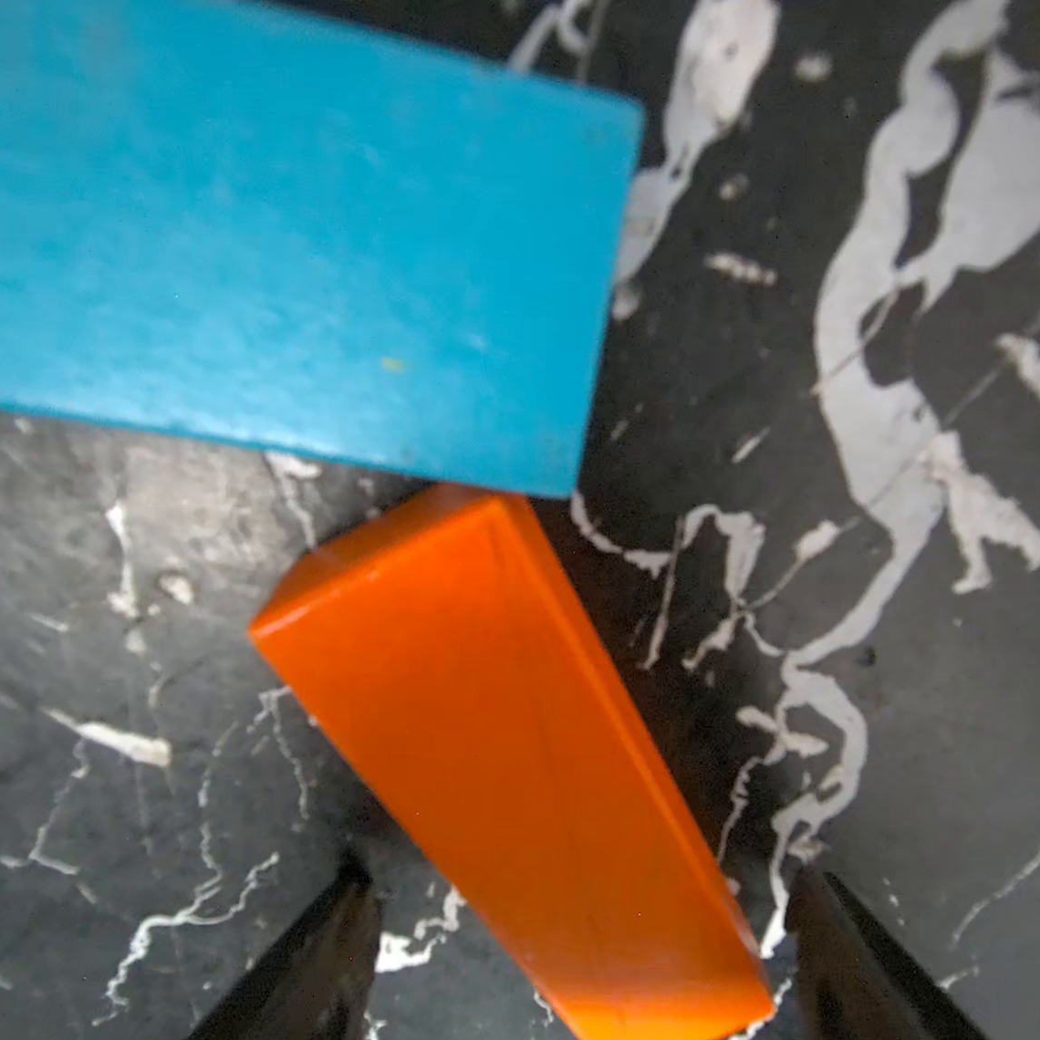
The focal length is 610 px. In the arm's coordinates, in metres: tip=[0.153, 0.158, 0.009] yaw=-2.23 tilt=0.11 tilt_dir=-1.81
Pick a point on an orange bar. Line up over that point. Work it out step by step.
Orange bar: pixel (425, 636)
Where the gripper would land: (593, 903)
Error right in the image ≈ -0.018 m
Error up in the image ≈ 0.053 m
Image right, in the arm's axes = (cos(yaw), sin(yaw)) = (cos(-2.23), sin(-2.23)) = (-0.612, -0.790)
Image up, in the arm's axes = (-sin(yaw), cos(yaw)) = (0.790, -0.612)
Move = error right × image right + error up × image up = -0.018 × (-0.612, -0.790) + 0.053 × (0.790, -0.612) = (0.053, -0.018) m
New position = tip + move = (0.153, 0.158) + (0.053, -0.018) = (0.206, 0.140) m
Distance to move = √(0.053² + (-0.018)²) = 0.056 m
Already lined up (within 0.02 m)? 0.056 ≥ 0.02, so no
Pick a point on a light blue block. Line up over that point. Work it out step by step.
Light blue block: pixel (231, 222)
Where the gripper would land: (593, 903)
Error right in the image ≈ -0.029 m
Error up in the image ≈ 0.086 m
Image right, in the arm's axes = (cos(yaw), sin(yaw)) = (cos(-2.23), sin(-2.23)) = (-0.612, -0.790)
Image up, in the arm's axes = (-sin(yaw), cos(yaw)) = (0.790, -0.612)
Move = error right × image right + error up × image up = -0.029 × (-0.612, -0.790) + 0.086 × (0.790, -0.612) = (0.086, -0.030) m
New position = tip + move = (0.153, 0.158) + (0.086, -0.030) = (0.239, 0.128) m
Distance to move = √(0.086² + (-0.030)²) = 0.091 m
Already lined up (within 0.02 m)? 0.091 ≥ 0.02, so no
